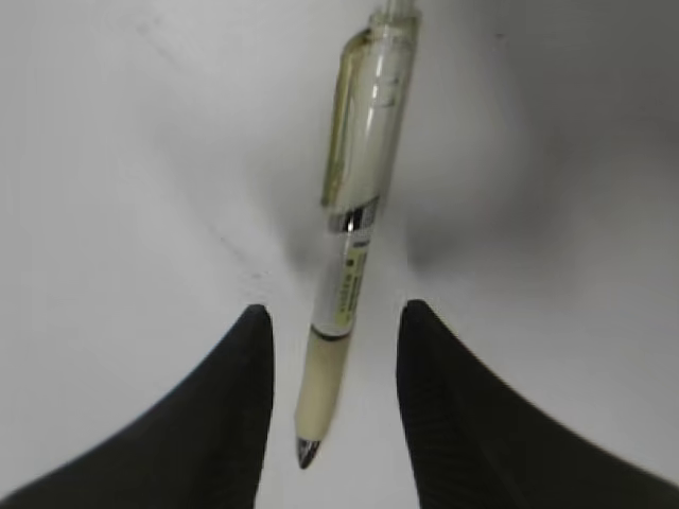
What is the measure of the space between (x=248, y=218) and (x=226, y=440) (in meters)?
0.071

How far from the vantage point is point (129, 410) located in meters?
0.165

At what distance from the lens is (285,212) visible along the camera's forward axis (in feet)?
0.448

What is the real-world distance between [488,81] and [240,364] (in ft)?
0.277

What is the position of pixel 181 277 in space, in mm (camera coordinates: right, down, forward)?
(-44, 12, 145)

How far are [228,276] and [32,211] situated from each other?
5.3cm

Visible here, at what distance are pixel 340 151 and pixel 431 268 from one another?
0.043 m

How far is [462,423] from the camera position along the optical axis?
0.074 m

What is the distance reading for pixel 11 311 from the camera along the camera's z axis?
15.1 centimetres

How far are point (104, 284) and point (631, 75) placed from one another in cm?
14.5

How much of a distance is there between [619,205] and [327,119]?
7.7 cm

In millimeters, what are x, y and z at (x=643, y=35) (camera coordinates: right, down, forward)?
(68, -45, 118)

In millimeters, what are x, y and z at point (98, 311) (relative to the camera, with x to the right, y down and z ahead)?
(-70, 22, 150)

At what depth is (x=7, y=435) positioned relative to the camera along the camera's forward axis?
171mm

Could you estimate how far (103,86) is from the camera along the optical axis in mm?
125

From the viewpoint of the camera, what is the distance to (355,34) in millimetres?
117

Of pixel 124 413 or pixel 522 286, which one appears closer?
pixel 522 286

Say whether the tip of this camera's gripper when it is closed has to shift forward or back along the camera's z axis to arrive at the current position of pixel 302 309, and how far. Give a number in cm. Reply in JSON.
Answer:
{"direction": "forward", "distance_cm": 2.7}

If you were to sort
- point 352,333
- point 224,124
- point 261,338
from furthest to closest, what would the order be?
point 352,333 → point 224,124 → point 261,338

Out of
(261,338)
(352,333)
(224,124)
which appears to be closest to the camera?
(261,338)

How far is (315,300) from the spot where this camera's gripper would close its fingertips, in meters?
0.026

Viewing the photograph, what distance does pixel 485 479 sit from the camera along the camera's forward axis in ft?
0.200

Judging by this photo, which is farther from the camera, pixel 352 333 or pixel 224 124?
pixel 352 333

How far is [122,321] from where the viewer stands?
152 millimetres

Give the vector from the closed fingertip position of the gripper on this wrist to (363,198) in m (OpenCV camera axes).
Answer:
(0.006, -0.034, 0.005)

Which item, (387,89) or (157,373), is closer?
(387,89)

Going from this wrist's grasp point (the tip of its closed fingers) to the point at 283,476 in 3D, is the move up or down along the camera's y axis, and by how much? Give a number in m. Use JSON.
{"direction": "down", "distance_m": 0.056}
